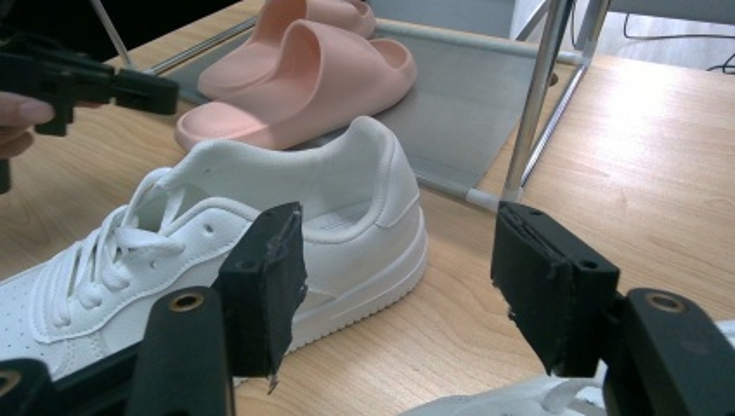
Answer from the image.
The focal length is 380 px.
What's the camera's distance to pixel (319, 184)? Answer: Approximately 9 in.
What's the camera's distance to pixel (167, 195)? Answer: Approximately 8 in.
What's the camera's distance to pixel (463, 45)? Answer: Approximately 18 in.
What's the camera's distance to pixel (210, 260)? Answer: Approximately 6 in.
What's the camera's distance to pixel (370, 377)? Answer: Approximately 8 in.
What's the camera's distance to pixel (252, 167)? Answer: Approximately 8 in.
